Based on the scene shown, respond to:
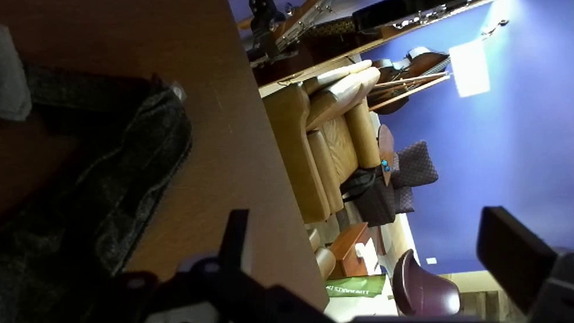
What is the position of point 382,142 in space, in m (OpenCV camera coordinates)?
(0.730, -0.148, 3.263)

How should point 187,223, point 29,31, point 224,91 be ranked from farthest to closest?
point 224,91 → point 187,223 → point 29,31

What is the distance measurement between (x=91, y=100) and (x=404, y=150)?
3.45 m

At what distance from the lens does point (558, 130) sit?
130.67 inches

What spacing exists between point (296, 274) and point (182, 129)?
178mm

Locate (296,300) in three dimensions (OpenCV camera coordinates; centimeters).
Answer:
(0.2, 3.0, 9.2)

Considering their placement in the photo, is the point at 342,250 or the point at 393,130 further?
the point at 393,130

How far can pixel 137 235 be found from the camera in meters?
0.21

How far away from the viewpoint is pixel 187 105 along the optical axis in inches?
10.99

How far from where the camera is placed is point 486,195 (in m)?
3.56

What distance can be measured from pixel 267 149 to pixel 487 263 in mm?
226

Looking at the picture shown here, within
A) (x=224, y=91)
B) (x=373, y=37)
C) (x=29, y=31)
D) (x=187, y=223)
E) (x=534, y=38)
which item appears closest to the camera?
(x=29, y=31)

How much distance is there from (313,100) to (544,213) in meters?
2.43

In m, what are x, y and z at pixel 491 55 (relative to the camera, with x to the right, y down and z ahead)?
(1.661, -0.857, 3.479)

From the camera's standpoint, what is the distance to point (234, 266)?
0.381 feet

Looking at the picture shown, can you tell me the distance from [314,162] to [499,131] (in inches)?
82.70

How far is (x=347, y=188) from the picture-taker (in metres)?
2.95

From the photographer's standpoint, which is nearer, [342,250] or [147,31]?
[147,31]

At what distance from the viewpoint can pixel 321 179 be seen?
85.66 inches

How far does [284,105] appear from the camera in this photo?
76.50 inches

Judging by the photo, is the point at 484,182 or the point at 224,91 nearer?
the point at 224,91

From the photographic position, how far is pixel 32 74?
0.19 m
